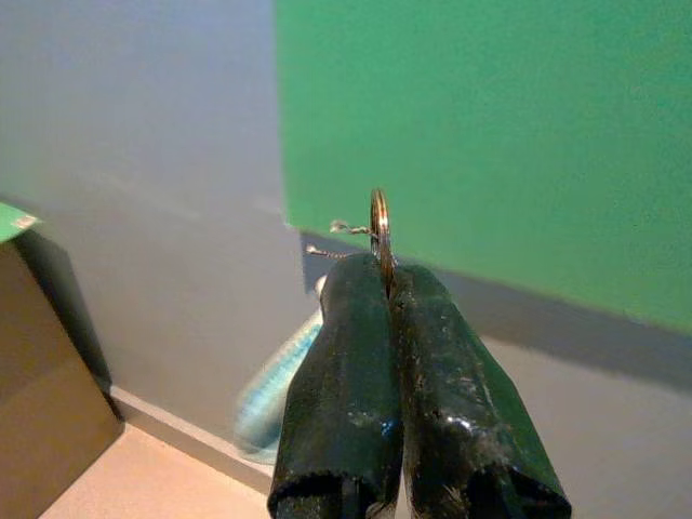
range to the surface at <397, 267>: 3.6 in
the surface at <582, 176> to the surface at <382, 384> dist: 9.4 in
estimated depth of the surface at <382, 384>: 2.4 in
